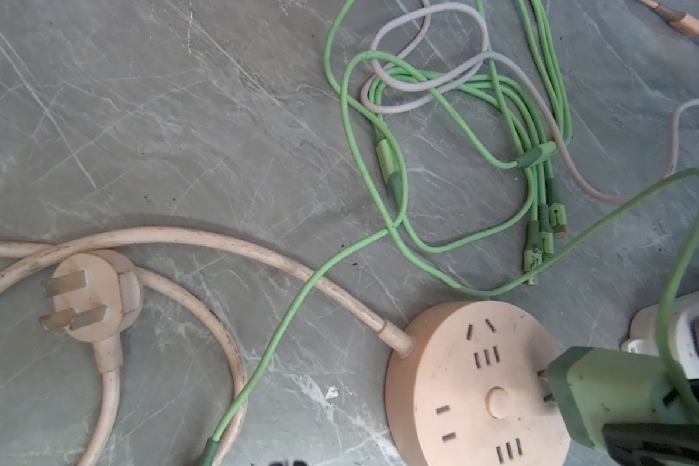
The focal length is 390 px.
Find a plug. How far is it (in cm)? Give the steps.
Location: (94, 287)
Edge pixels: (55, 269), (129, 327)
Size in the image = √((129 - 55)² + (327 - 269)²) = 94 px
Real size ≈ 3.8 cm
Distance from the camera = focal length · real size / size in the image = 390 · 3.8 / 94 = 15.8 cm
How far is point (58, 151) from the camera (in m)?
0.192
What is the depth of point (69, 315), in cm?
16.6
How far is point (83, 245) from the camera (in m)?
0.182
